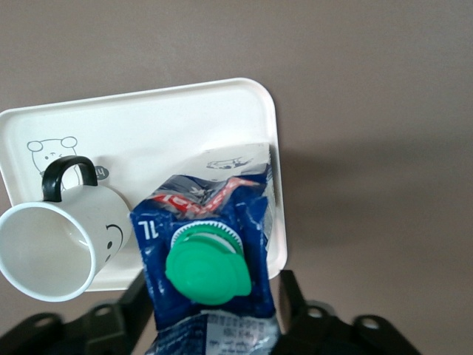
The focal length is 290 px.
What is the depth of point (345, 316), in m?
0.340
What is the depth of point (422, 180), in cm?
29.5
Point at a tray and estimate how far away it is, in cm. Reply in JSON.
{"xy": [137, 136], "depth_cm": 30.6}
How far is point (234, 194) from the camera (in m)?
0.125
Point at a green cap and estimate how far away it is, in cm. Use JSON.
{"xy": [205, 265], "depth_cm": 11.0}
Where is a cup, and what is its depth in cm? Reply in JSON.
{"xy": [58, 239], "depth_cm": 30.8}
